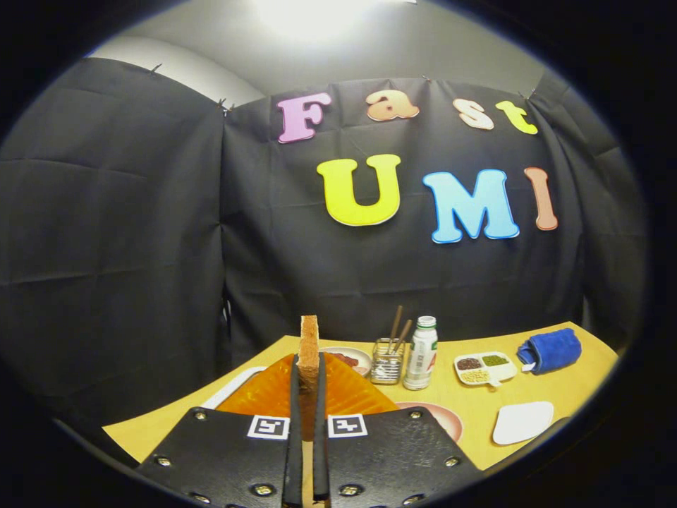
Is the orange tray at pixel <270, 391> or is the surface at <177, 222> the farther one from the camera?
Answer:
surface at <177, 222>
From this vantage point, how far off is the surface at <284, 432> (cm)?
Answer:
5.4
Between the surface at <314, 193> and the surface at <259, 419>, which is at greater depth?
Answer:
surface at <314, 193>
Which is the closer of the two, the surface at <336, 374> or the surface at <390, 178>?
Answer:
surface at <336, 374>
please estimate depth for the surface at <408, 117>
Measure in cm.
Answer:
81.9
